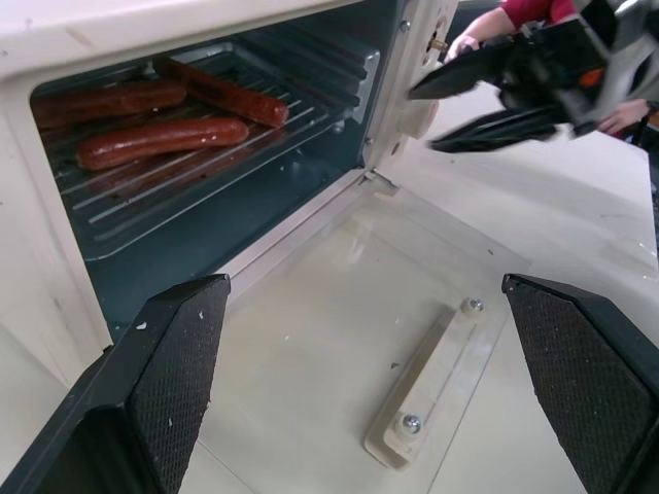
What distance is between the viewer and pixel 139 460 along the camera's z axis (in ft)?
0.199

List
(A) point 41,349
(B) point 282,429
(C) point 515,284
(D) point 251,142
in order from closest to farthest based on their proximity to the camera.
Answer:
(C) point 515,284 → (A) point 41,349 → (B) point 282,429 → (D) point 251,142

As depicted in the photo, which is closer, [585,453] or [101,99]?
[585,453]

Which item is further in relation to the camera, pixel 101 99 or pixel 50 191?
pixel 101 99

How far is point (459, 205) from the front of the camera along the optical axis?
39.2cm

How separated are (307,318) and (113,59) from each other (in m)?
0.191

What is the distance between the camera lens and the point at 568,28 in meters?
0.232

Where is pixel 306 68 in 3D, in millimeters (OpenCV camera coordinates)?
(-19, -147, 327)

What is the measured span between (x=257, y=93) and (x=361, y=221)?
0.131 meters

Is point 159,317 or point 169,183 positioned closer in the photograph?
point 159,317

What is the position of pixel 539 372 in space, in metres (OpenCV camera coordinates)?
(0.046, 0.027, 0.087)

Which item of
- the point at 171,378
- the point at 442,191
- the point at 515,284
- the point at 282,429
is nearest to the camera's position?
the point at 171,378

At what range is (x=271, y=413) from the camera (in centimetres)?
22.3

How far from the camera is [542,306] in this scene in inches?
3.41

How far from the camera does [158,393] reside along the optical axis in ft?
0.213

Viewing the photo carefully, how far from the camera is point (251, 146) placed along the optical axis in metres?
0.276

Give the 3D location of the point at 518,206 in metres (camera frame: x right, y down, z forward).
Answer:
(0.196, -0.044, 0.417)

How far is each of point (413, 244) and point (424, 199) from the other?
6.5 cm

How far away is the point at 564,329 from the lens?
0.257 ft

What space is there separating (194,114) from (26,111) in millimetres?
197

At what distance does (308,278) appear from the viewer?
293 mm

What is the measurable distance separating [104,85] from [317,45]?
157 mm

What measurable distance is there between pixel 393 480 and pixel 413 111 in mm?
262
